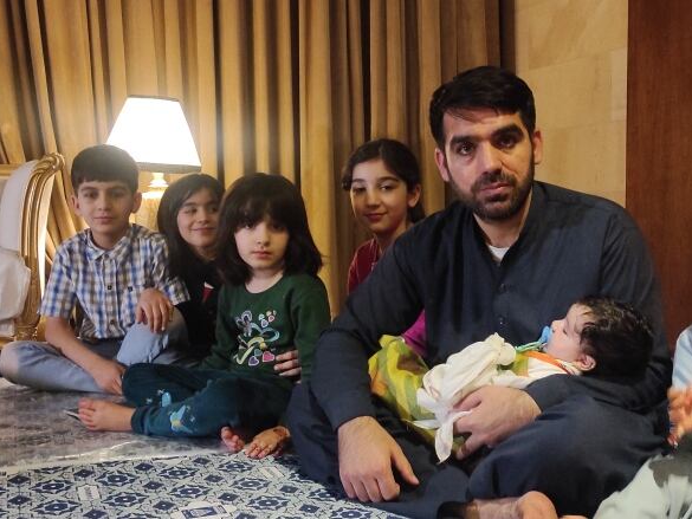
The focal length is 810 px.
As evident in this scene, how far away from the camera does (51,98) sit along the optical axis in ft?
11.7

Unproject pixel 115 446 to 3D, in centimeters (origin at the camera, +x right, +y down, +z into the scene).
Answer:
(-55, 44, 196)

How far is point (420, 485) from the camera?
1.50 metres

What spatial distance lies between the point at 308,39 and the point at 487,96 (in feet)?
7.77

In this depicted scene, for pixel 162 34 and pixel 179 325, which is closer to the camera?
pixel 179 325

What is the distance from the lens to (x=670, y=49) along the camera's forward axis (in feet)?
8.60

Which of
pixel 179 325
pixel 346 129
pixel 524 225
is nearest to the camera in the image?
pixel 524 225

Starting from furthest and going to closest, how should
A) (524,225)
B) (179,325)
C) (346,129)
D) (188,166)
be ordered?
(346,129) > (188,166) > (179,325) > (524,225)

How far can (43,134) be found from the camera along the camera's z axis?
353 cm

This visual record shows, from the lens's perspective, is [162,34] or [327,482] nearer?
[327,482]

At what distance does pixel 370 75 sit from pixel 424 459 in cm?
267

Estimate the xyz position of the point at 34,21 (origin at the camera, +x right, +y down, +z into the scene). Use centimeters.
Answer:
(-129, -99, 344)

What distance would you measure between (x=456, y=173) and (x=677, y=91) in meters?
1.33

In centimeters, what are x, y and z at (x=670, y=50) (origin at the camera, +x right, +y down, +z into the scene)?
(106, -69, 262)

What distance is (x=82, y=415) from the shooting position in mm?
2108

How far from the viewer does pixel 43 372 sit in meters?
2.49

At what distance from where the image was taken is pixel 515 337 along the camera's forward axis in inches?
63.6

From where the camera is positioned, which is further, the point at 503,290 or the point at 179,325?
the point at 179,325

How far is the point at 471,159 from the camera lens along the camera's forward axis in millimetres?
1632

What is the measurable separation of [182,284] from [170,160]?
0.90 metres

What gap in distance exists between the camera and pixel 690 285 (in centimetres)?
260

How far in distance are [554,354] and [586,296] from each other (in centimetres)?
13

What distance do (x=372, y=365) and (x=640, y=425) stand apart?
0.60 metres
